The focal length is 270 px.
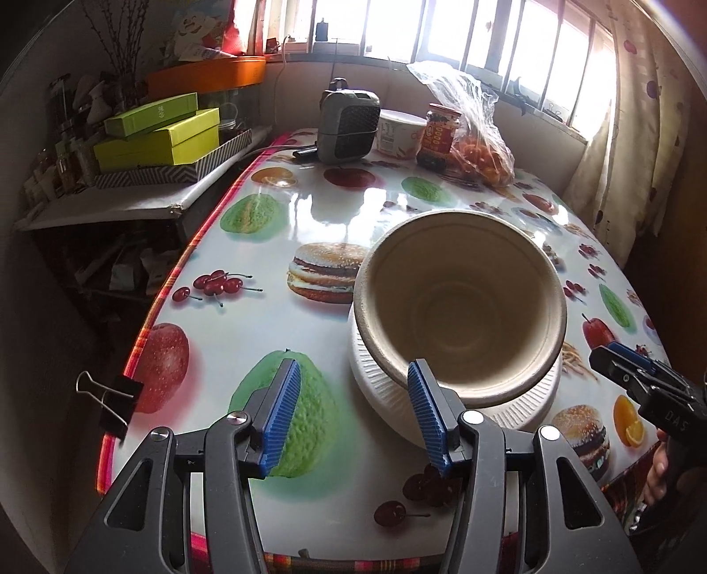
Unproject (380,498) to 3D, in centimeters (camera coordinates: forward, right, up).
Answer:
(13.0, 1.7, -12.1)

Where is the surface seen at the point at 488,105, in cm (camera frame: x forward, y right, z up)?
(46.3, 32.2, 45.0)

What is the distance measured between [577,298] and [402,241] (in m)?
0.298

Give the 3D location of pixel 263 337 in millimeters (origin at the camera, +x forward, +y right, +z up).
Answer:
(198, -67, -32)

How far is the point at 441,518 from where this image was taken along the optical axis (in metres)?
0.120

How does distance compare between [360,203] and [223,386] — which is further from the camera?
[360,203]

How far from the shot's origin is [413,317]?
180 mm

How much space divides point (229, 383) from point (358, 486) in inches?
4.35

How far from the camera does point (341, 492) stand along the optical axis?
0.132m

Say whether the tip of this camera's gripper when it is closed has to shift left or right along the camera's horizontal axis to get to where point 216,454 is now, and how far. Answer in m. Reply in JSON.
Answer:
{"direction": "left", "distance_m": 0.037}

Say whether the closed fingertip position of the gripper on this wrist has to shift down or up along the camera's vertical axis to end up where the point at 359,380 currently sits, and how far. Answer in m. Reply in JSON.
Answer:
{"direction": "down", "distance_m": 0.020}

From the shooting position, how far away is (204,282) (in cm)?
22.6

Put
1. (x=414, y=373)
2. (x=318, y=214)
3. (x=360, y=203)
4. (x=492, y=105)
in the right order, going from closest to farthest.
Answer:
(x=414, y=373) < (x=318, y=214) < (x=360, y=203) < (x=492, y=105)

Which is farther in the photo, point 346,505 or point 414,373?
point 346,505

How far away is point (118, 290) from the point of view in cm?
50.8

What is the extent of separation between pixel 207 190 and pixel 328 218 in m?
0.263

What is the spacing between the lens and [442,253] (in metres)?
0.188

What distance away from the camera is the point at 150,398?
0.149 metres

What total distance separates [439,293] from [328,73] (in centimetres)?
70.1

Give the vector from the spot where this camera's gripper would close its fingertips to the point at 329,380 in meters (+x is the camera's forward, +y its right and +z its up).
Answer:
(0.052, -0.015, -0.024)

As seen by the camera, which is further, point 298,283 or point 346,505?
point 298,283

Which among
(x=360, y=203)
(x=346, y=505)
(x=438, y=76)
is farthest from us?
(x=438, y=76)

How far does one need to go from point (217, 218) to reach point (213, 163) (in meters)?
0.194

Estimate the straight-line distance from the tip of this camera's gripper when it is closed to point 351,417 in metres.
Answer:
0.057

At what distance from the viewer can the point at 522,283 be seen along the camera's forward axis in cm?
16.5

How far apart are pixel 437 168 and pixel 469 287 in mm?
390

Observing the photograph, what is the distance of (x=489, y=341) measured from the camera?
0.168 metres
